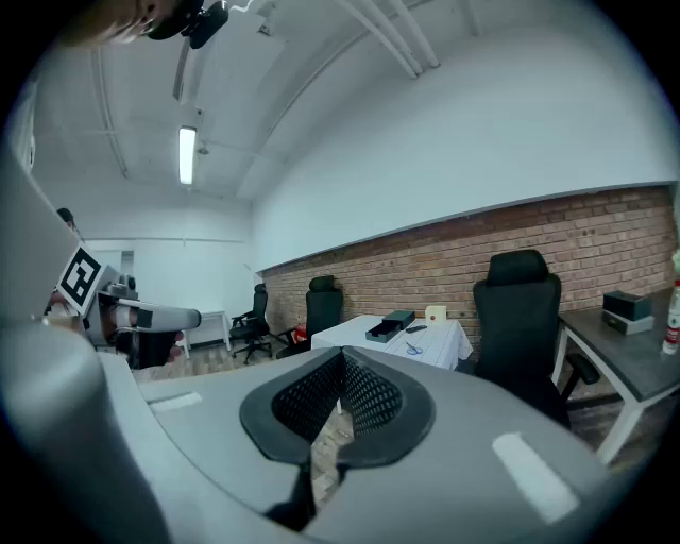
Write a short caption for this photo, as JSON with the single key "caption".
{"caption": "A gripper's wide-angle view of a room with black office chairs, tables and a brick wall"}

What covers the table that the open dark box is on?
The table is covered with a white cloth.

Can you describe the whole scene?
A grey gripper with dark, textured fingers fills the foreground of a wide-angle view of a room. Beyond it are black office chairs, a table with a white cloth and a dark-topped table, in front of a wall that is brick below and white above. Another device with a black-and-white square marker is at the left, and a long light hangs from the ceiling.

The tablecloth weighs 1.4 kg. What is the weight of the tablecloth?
1.4 kg

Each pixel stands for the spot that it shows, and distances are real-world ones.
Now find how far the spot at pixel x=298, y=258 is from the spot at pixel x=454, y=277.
Roughly 1.71 m

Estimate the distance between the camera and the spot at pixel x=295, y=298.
Roughly 2.34 m

